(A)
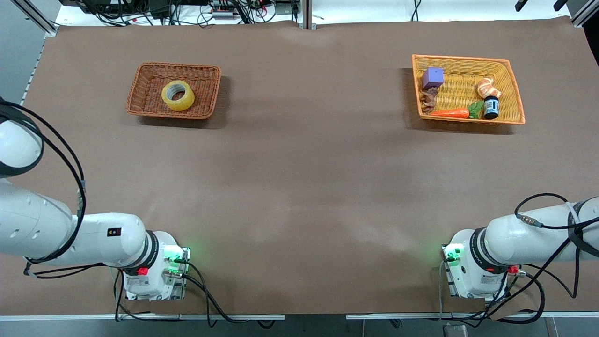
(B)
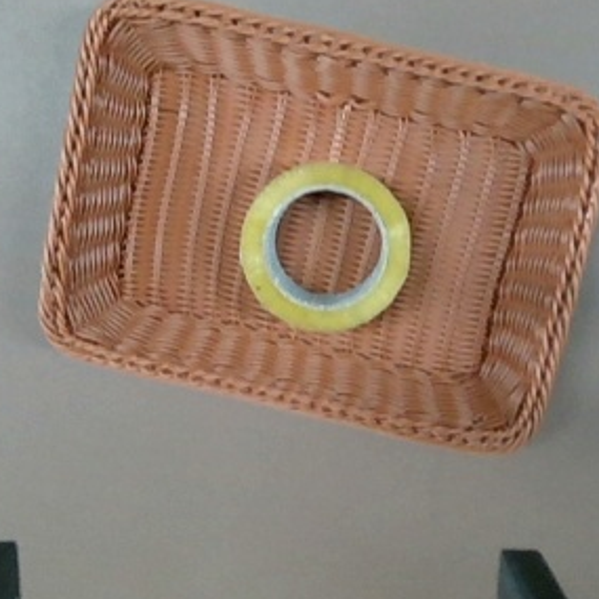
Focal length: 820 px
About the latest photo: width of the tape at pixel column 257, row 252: 4.5in
